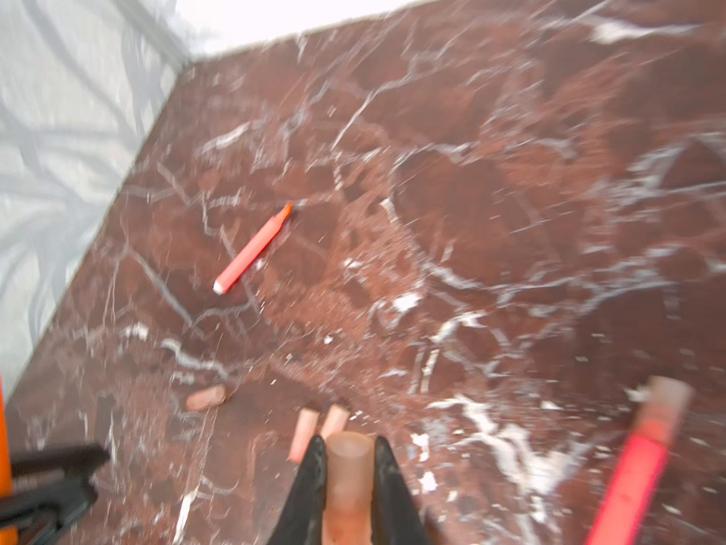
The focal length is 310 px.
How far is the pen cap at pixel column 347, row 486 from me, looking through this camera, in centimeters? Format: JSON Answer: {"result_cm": 7.2}
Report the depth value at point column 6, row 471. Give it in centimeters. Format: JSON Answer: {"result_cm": 11.4}
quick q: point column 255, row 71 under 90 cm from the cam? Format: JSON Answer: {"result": true}
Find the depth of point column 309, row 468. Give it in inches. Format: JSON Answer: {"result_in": 2.9}
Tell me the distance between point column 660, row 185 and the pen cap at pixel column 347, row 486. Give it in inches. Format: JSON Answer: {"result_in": 11.5}
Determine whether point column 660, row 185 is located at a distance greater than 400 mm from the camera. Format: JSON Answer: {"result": false}
